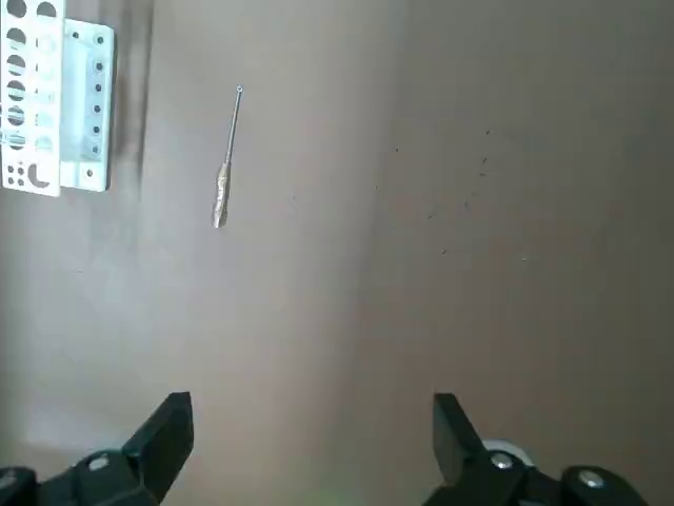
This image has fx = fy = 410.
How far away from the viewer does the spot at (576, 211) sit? Close to 0.556 m.
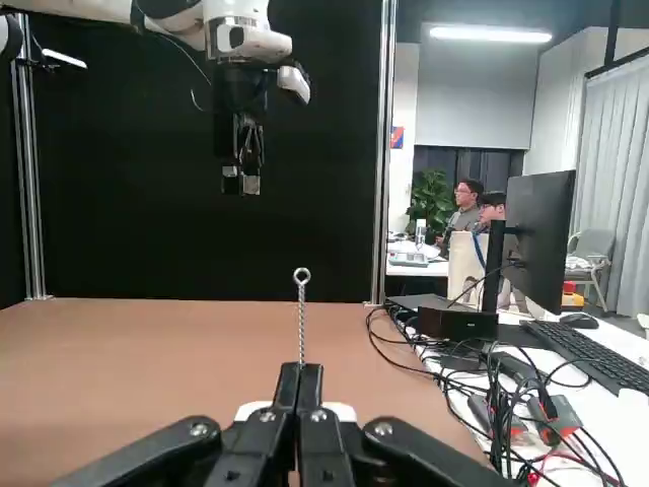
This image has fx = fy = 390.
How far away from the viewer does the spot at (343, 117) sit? Close to 1.264 m.
